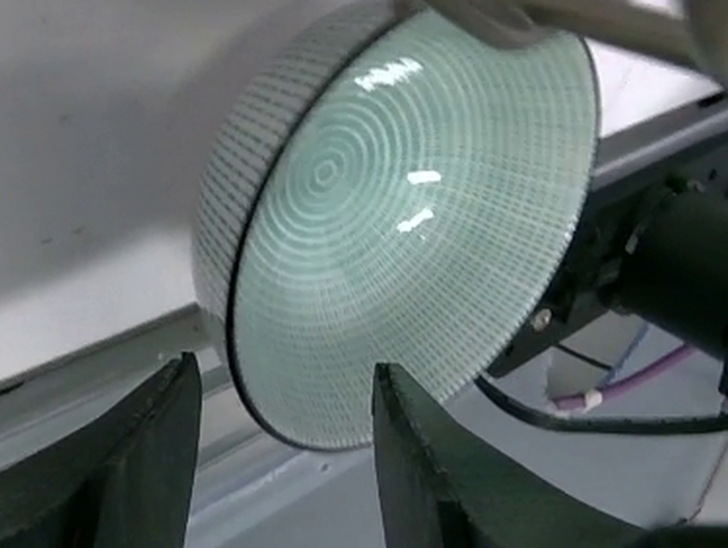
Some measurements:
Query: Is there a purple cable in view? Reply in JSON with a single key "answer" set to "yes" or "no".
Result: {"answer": "yes"}
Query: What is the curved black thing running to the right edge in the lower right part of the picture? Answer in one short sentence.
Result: It is a black cable.
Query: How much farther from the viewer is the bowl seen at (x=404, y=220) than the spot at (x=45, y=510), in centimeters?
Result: 13 cm.
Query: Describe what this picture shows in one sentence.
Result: A pale green, translucent, ridged bowl is seen close up and tilted above two dark gripper fingers, with a pale surface, metal rails and some cables around it.
